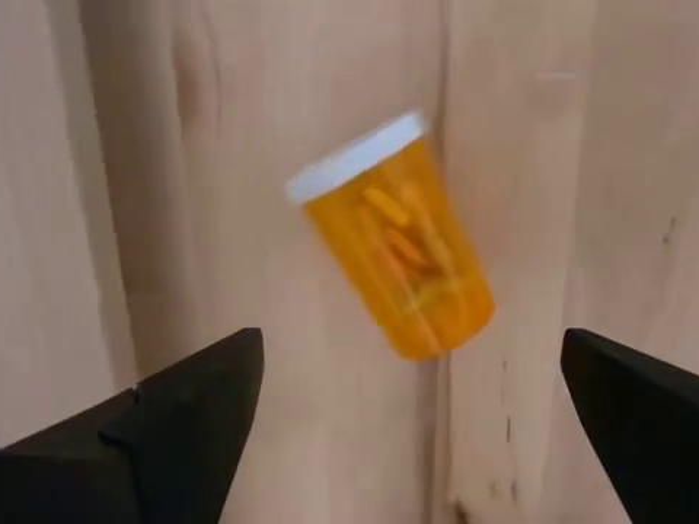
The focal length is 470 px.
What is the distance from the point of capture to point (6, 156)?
0.130m

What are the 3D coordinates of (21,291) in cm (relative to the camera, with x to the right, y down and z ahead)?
(-9.6, 0.9, 14.1)

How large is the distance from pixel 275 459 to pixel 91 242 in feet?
0.389

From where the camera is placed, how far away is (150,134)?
0.168 meters

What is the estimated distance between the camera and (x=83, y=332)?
0.471ft

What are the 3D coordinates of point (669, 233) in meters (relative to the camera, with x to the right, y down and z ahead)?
(0.114, -0.010, 0.162)

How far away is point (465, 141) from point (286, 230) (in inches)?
2.77

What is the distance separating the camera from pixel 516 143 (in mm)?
158

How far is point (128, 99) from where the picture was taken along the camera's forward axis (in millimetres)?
165

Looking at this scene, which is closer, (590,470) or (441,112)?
(441,112)

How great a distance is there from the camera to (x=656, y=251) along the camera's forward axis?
0.537ft

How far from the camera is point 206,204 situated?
17.3cm

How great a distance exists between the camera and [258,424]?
19.7 centimetres

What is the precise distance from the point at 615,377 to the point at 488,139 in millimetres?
98

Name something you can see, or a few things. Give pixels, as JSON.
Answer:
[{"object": "orange bottle", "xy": [396, 255]}]

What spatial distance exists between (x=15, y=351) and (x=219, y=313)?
6.4 cm

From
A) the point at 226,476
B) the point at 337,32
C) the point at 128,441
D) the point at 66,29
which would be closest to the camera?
the point at 128,441

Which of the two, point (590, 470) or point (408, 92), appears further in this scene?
point (590, 470)
